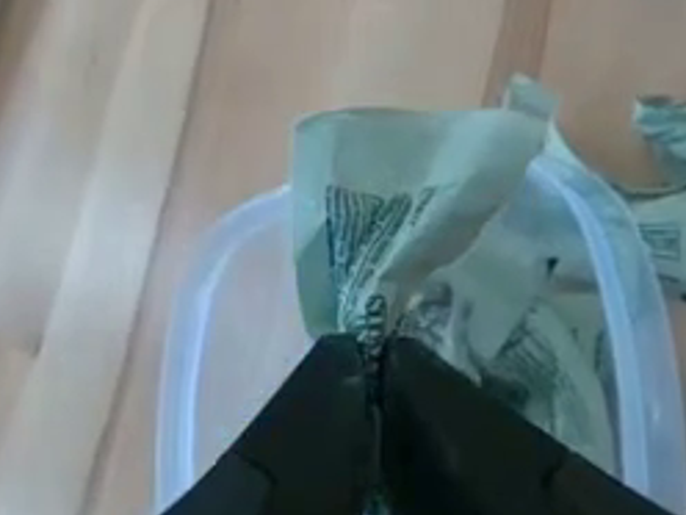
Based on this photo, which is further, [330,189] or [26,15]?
[26,15]

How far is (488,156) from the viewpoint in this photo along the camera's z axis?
0.365ft

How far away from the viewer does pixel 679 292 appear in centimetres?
17.3

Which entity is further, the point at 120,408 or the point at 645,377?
the point at 120,408

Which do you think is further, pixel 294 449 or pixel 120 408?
pixel 120 408

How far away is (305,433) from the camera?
3.11 inches

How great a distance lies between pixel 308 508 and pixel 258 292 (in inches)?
6.64

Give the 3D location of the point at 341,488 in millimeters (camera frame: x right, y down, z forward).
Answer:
(0, 18, 70)

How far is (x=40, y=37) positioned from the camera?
0.317 m

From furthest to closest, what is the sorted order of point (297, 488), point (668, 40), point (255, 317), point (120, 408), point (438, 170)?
point (120, 408), point (255, 317), point (668, 40), point (438, 170), point (297, 488)

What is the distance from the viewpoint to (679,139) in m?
0.170

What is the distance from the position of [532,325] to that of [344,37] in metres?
0.103

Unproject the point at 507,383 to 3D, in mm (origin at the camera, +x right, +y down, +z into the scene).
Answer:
(30, 23, 167)

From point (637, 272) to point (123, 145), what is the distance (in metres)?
0.188

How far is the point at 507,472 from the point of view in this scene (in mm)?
73

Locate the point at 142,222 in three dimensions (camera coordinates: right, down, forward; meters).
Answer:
(-0.060, -0.010, 0.264)

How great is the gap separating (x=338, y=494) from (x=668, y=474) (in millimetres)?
68

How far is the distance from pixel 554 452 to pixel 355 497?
1.8 cm

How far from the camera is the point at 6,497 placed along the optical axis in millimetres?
272

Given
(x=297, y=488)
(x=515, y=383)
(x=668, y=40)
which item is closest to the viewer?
(x=297, y=488)

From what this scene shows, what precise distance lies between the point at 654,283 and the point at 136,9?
0.212 m

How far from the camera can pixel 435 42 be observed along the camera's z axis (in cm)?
21.9

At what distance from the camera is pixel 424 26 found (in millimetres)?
222
